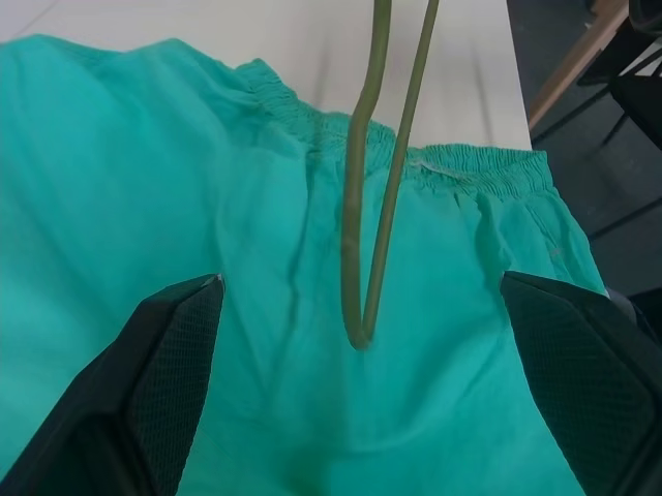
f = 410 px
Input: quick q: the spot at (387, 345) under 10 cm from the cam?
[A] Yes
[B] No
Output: [B]
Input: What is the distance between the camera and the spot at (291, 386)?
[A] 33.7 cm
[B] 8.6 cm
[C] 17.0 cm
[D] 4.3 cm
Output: [C]
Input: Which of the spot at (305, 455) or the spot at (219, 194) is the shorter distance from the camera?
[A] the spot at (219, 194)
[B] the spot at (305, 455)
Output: [B]
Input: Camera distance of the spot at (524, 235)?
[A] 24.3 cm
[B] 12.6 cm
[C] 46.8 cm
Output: [A]
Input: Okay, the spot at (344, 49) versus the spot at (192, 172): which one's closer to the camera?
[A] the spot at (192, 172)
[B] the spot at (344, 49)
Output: [A]
